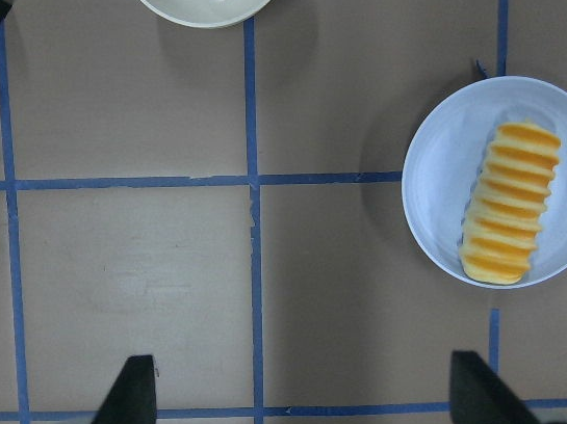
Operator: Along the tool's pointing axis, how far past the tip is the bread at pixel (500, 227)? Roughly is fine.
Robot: 28 centimeters
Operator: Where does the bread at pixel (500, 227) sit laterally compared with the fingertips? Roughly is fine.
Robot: right by 20 centimeters
